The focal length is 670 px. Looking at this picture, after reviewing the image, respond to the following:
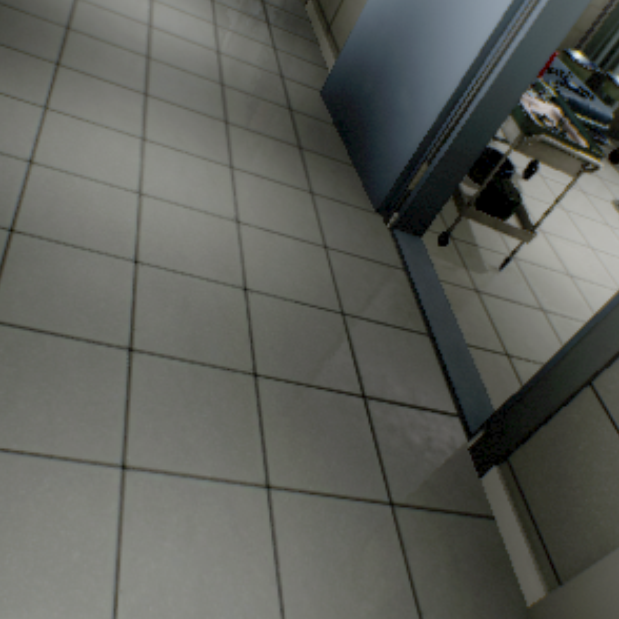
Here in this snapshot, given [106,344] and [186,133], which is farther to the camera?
[186,133]

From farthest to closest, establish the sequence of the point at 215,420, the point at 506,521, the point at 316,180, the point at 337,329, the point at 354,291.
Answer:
the point at 316,180 > the point at 354,291 > the point at 337,329 > the point at 506,521 > the point at 215,420

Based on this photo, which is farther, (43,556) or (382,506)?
(382,506)

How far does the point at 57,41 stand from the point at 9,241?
1.85m

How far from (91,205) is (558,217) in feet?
12.7

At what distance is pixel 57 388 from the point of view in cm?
220

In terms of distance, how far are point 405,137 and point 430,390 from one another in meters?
1.56

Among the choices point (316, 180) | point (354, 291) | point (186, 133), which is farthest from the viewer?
point (316, 180)

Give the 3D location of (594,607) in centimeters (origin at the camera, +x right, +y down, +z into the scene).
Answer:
(91, 95, 221)

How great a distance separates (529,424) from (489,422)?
256mm

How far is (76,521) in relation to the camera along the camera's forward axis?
1.92 m

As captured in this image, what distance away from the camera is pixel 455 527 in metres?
2.58

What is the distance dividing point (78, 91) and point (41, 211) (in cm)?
111

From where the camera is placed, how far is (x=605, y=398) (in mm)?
2398

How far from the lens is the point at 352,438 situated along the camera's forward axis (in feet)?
8.73

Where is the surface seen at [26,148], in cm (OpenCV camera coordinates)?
(-130, -74, 301)

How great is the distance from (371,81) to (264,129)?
0.76m

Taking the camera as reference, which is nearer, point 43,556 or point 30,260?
point 43,556

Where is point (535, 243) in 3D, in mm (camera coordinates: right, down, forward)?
(1598, -476, 4866)

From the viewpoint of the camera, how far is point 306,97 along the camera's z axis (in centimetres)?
489

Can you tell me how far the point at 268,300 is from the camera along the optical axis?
9.96 feet

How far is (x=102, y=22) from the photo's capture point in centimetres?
428

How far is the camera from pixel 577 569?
2.34m
